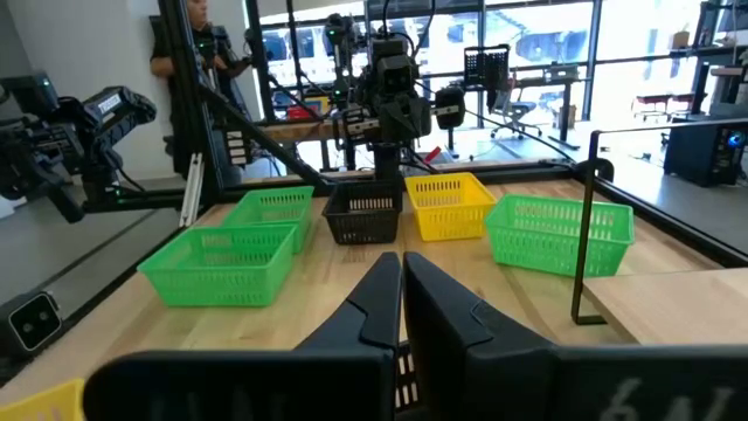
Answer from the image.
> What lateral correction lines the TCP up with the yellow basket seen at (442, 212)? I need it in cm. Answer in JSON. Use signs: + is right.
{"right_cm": 8.2}
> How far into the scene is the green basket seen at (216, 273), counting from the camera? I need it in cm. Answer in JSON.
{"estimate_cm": 41.2}
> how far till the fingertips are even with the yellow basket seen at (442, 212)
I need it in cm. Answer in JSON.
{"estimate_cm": 40.5}
